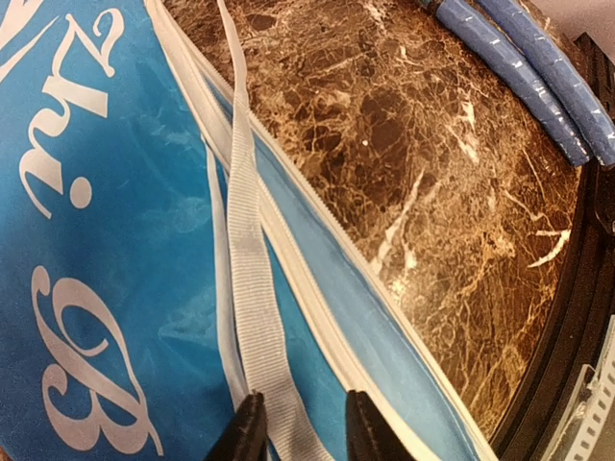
how far should the hand go to the side and up or down to be in front of the white strap at (293, 436)
Roughly is fine. Say it as you would aloud.

Five millimetres to the left, twenty-six millimetres down.

